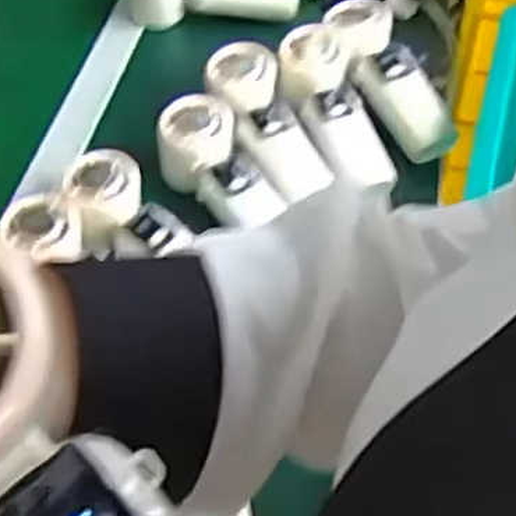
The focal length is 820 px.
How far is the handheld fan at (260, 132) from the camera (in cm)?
66.4
